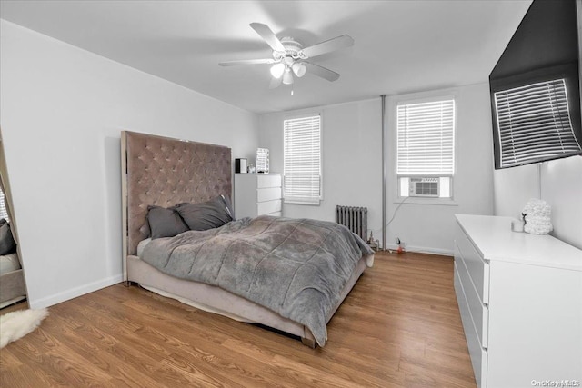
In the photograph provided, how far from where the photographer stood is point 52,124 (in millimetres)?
2449

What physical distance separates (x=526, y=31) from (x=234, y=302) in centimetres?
265

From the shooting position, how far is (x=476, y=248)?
1.52 metres

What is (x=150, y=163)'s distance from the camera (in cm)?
318

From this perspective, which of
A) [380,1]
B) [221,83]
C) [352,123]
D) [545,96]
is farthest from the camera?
[352,123]

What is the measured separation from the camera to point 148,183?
316 centimetres

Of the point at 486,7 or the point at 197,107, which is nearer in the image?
the point at 486,7

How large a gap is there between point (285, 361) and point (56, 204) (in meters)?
2.55

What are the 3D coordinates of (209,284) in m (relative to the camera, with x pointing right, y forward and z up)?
(-0.71, 2.26, -0.79)

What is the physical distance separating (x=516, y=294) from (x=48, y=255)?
3.56 meters

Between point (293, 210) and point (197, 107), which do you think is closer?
point (197, 107)

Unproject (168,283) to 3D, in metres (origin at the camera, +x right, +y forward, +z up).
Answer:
(-1.20, 2.54, -0.87)

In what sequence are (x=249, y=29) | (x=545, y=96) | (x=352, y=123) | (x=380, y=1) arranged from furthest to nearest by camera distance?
1. (x=352, y=123)
2. (x=249, y=29)
3. (x=380, y=1)
4. (x=545, y=96)

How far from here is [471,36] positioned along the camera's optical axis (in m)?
2.42

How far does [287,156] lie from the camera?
5227 millimetres

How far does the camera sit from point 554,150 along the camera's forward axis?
4.62 feet

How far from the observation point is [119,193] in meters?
3.03

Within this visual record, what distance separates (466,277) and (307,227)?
141cm

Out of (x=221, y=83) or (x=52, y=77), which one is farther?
(x=221, y=83)

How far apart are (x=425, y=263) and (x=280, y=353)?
2.64 m

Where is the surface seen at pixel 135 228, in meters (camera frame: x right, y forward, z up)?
(-1.80, 3.01, -0.40)

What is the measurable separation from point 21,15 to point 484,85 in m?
5.12

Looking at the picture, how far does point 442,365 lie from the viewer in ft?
5.38
